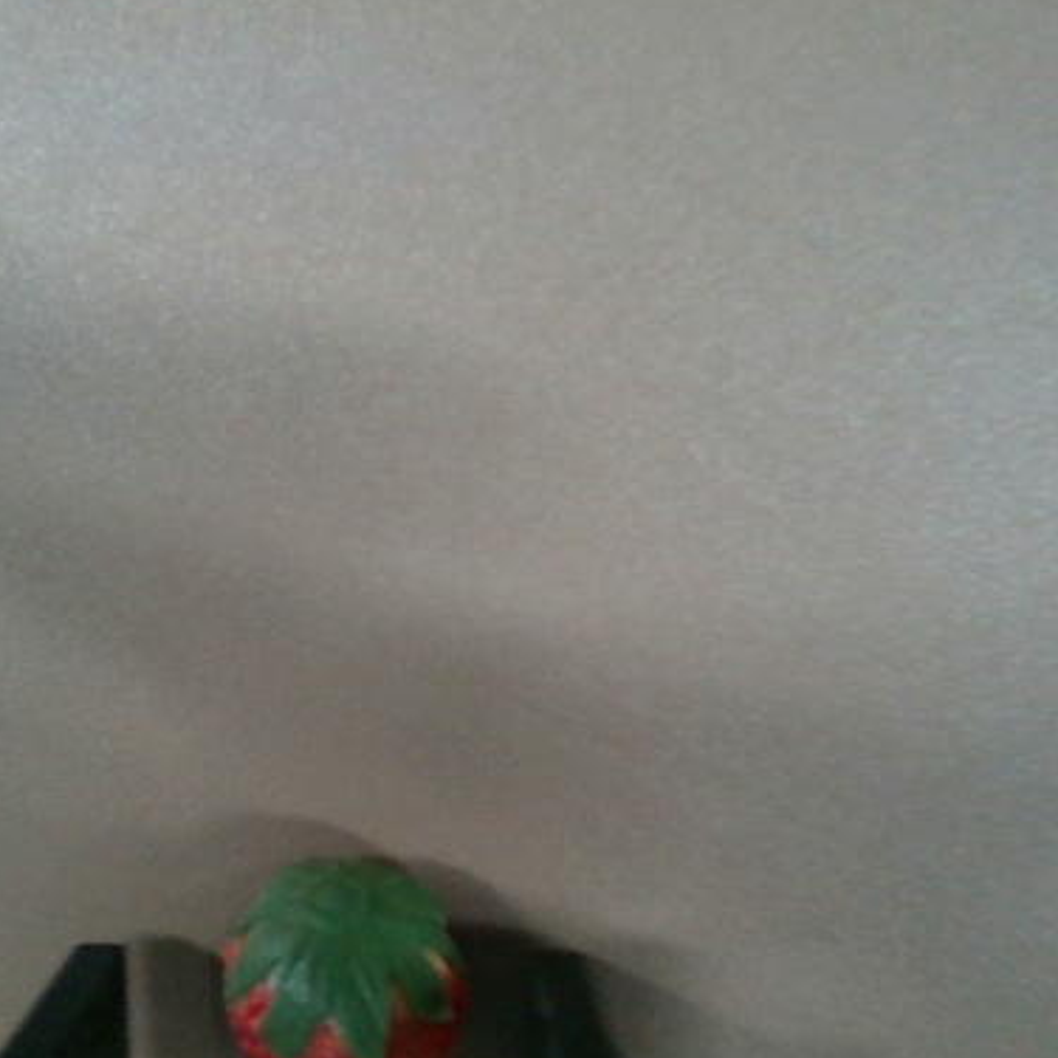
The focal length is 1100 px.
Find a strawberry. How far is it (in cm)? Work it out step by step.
Location: (348, 997)
Endpoints: (229, 1023), (455, 954)
Size in the image = √((455 − 229)² + (1023 − 954)²) = 236 px
True size ≈ 2.9 cm
Depth = focal length × true size / size in the image = 1100 × 2.9 / 236 = 13.5 cm
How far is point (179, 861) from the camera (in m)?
0.154
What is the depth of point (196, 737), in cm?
15.1
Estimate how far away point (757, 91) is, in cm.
12.6
